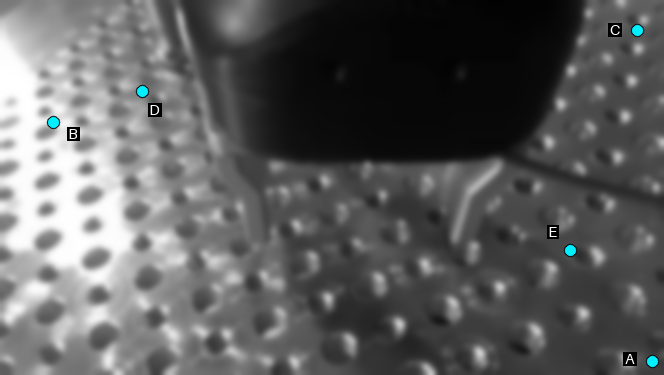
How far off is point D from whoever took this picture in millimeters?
222 mm
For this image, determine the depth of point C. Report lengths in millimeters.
215 mm
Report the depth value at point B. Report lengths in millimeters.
214 mm
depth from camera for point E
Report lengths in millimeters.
150 mm
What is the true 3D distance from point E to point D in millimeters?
167 mm
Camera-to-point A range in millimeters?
127 mm
